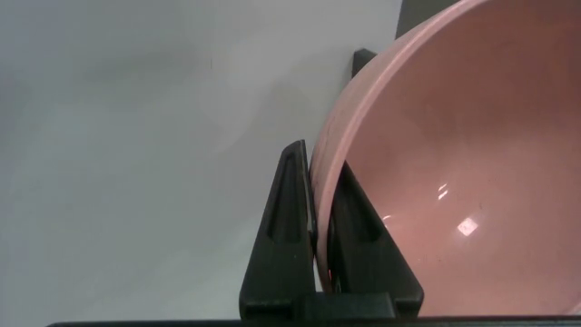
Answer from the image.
1. What's the additional depth of the surface at 397,20 compared with the surface at 23,183?
a. 8.6 cm
b. 16.1 cm
a
2. Between the surface at 224,136 and the bowl at 454,182, what's closest to the camera?
a. the bowl at 454,182
b. the surface at 224,136
a
3. what depth is the surface at 200,281 at
a. 40.7 cm
b. 109.6 cm
c. 24.8 cm
d. 66.8 cm
c
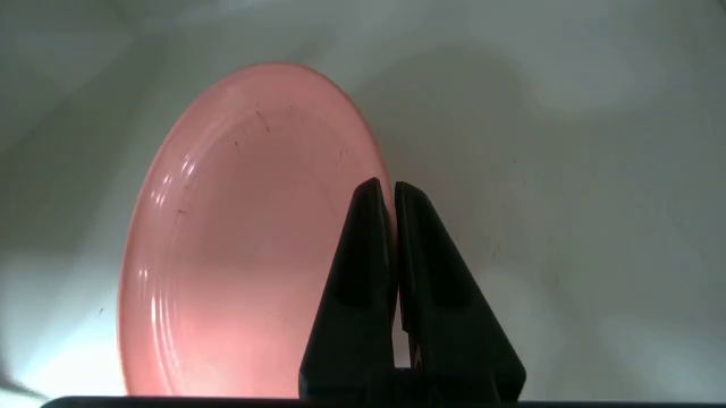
4. What's the additional depth of the surface at 521,247 compared with the surface at 596,292 (cm)?
2.5 cm
5. Between the surface at 511,173 and the pink plate at 251,261, what's closest to the camera?
a. the surface at 511,173
b. the pink plate at 251,261
b
6. what depth is the surface at 295,348 at
a. 8.8 cm
b. 15.6 cm
c. 49.1 cm
d. 27.6 cm
b
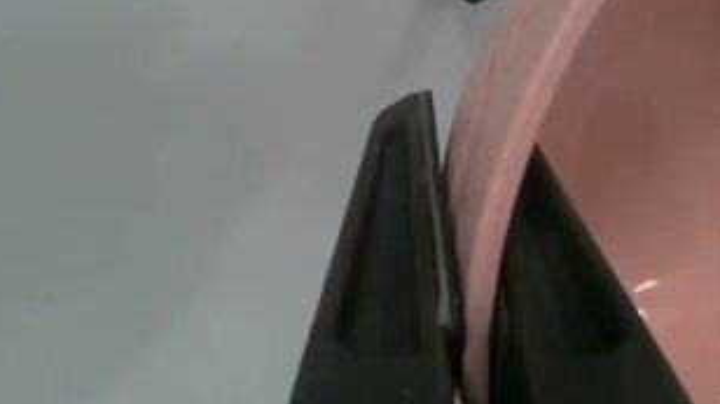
7. What's the additional depth of the surface at 185,187 compared with the surface at 639,204?
a. 122.8 cm
b. 30.5 cm
c. 61.2 cm
d. 15.2 cm
d
8. Between the surface at 660,286 and the surface at 209,197, what's closest to the camera?
a. the surface at 660,286
b. the surface at 209,197
a
9. what depth is the surface at 377,328 at
a. 4.3 cm
b. 27.4 cm
c. 14.8 cm
d. 8.0 cm
d
